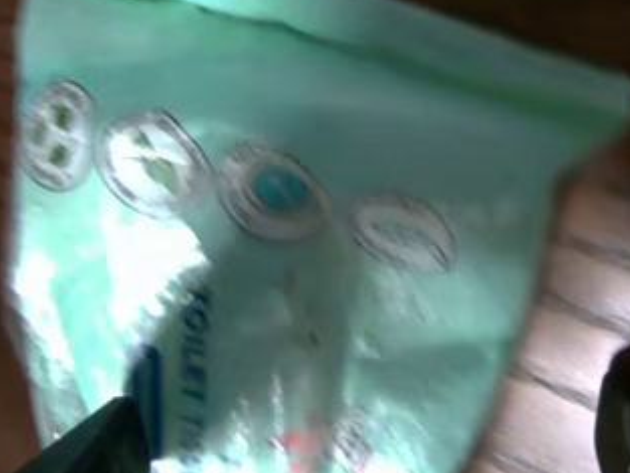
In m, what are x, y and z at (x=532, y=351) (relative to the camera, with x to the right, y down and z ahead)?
(0.032, 0.017, 0.094)

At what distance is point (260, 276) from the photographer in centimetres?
8.2

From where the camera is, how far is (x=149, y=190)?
0.277 ft

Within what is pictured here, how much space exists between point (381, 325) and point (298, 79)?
1.30 inches

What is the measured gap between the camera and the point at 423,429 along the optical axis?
0.287 feet

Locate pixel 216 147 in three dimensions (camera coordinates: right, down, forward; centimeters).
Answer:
(-1.2, -1.1, 8.1)

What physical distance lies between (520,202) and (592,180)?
1.0 cm

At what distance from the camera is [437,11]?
8.6cm

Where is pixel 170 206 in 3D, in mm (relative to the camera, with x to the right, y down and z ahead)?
(-18, -4, 83)

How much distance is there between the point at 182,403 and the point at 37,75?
0.050 m

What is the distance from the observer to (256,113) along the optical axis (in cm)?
8.1

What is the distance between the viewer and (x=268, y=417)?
8.6 cm

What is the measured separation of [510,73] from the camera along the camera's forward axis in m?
0.079

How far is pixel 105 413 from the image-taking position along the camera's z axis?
0.287 feet

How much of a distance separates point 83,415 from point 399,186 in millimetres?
55

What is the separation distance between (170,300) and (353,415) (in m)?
0.028

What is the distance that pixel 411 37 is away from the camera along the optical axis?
82 millimetres
